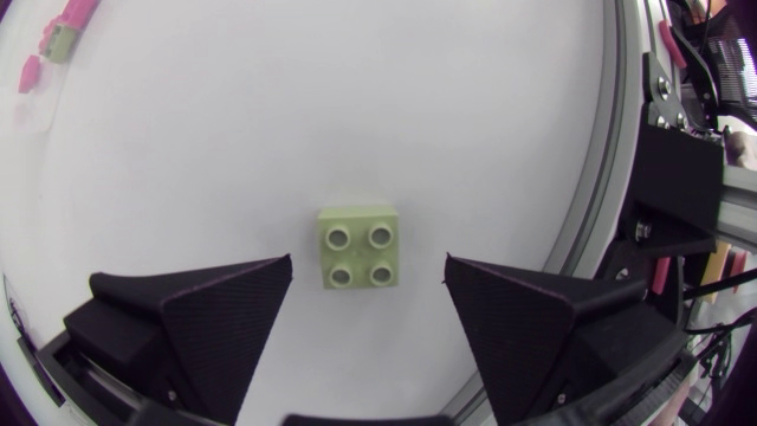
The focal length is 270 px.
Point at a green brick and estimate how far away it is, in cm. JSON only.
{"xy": [358, 231], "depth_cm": 10.2}
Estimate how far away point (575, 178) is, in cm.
12.5
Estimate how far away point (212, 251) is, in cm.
12.0
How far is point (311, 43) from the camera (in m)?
0.109
